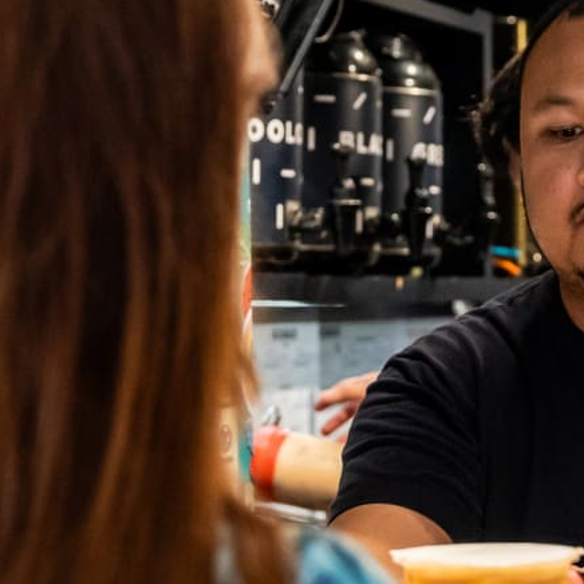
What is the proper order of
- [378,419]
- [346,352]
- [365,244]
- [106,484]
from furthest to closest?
[346,352]
[365,244]
[378,419]
[106,484]

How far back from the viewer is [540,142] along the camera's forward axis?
2335mm

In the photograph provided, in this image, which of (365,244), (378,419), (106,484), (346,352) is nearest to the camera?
(106,484)

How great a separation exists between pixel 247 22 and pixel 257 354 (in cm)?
344

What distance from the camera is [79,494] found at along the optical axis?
2.79ft

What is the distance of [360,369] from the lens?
16.5 ft

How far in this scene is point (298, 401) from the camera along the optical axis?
15.1 feet

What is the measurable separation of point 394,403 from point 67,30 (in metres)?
1.40

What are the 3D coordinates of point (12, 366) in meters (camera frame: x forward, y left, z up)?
(0.85, 0.12, -0.03)

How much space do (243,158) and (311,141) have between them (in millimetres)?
2909

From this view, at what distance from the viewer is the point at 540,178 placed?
2323 mm

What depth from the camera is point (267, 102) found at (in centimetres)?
288

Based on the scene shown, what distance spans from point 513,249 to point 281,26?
1941mm

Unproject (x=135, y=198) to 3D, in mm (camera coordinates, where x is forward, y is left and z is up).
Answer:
(866, 70, 42)

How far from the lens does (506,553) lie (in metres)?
1.36

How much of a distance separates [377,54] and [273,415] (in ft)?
2.87

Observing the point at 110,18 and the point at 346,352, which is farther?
the point at 346,352

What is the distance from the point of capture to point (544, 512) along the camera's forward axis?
86.6 inches

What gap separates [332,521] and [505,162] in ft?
2.75

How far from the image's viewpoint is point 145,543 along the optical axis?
2.77 feet

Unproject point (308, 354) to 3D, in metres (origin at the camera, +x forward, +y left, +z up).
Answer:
(4.73, -0.04, -0.15)

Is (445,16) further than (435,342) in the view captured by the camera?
Yes

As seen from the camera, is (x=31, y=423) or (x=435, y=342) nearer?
(x=31, y=423)
